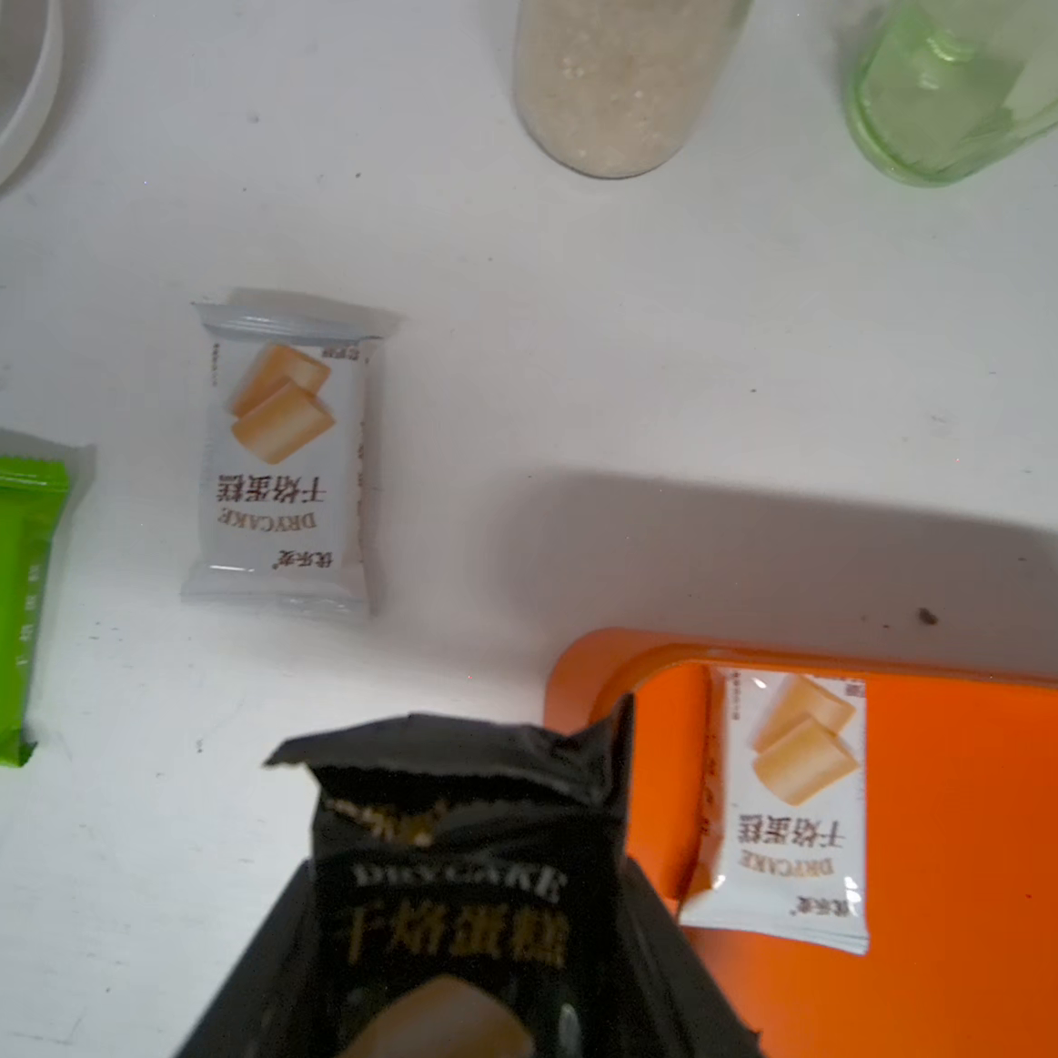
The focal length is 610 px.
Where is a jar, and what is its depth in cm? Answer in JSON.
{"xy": [618, 85], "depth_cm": 16.4}
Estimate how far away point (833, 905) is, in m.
0.171
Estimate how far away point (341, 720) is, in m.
0.184
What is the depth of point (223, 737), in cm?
18.2
